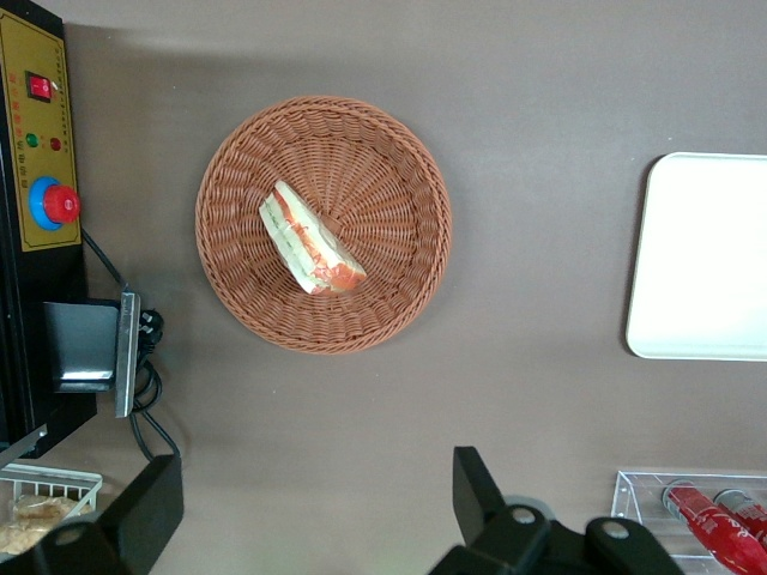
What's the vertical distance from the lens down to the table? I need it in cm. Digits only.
58.6

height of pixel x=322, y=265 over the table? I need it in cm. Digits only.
12.1

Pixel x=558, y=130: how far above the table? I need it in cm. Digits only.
0.0

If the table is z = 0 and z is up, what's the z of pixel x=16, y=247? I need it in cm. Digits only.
12.5

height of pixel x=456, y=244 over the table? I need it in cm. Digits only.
0.0

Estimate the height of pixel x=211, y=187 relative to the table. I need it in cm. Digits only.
4.6

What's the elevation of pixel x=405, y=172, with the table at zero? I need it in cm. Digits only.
2.3

